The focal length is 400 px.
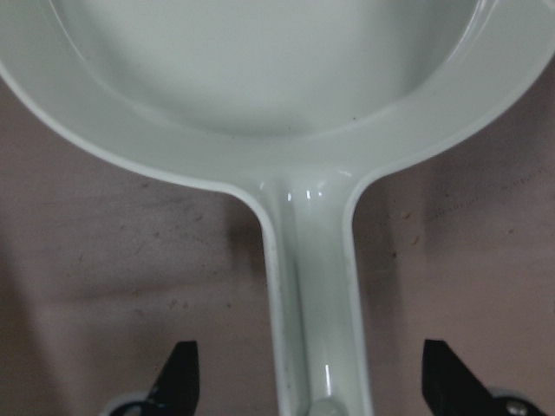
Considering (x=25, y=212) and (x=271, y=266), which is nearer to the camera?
(x=271, y=266)

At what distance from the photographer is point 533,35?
143mm

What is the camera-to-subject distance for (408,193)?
0.202 m

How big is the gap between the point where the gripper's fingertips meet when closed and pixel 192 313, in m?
0.076

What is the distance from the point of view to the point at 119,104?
184 mm

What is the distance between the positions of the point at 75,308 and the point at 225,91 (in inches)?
5.28

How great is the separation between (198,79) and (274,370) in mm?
155

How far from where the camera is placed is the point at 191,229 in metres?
0.201

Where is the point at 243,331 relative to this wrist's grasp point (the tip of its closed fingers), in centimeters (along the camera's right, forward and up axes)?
(-3.1, 5.3, -0.8)

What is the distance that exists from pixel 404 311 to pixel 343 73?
0.126 meters

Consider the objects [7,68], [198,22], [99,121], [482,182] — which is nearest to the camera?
[7,68]

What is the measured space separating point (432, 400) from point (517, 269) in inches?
4.33

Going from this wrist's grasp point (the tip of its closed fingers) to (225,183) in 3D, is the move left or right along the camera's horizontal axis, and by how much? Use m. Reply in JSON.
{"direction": "left", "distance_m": 0.029}

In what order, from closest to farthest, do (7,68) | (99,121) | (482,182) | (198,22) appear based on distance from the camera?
(7,68) → (99,121) → (198,22) → (482,182)

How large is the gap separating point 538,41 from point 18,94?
0.586 feet

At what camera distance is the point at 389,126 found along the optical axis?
0.560ft

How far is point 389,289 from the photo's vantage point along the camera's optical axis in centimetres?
21.2

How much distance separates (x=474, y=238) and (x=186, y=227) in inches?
5.80

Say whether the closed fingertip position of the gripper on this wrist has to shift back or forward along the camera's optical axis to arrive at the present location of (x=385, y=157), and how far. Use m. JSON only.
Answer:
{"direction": "back", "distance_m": 0.020}

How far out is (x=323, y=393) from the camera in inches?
5.52

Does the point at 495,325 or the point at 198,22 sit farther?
the point at 495,325

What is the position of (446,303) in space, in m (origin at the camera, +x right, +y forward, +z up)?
(0.089, 0.215, -0.051)

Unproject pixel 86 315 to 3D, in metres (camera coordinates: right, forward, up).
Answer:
(-0.099, 0.208, -0.055)

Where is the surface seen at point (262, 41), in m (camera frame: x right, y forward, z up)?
(-0.008, 0.185, 0.077)

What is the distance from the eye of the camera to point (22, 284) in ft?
0.666

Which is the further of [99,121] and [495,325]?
[495,325]

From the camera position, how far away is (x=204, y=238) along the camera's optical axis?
0.664 ft
